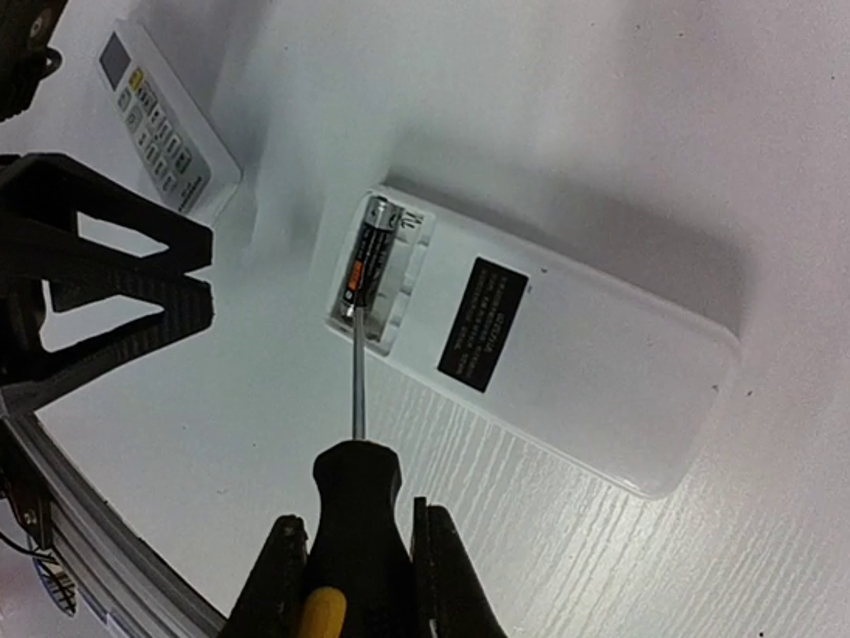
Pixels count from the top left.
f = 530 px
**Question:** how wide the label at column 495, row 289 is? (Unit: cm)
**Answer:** 1.6

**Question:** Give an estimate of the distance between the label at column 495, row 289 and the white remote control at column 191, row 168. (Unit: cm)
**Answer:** 14.4

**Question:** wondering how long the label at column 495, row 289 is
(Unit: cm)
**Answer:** 3.6

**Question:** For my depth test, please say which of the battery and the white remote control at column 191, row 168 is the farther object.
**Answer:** white remote control

